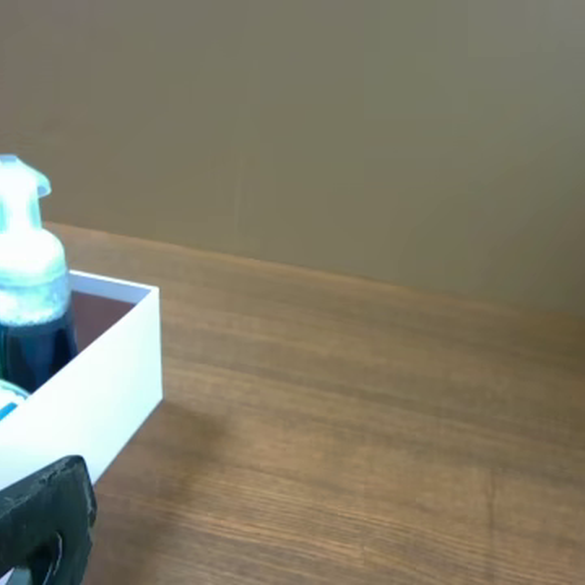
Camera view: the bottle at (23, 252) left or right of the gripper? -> left
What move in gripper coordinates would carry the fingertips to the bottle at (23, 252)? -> 19.1 centimetres left, 3.2 centimetres down, 20.5 centimetres forward
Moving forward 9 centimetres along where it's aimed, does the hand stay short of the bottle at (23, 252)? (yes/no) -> yes
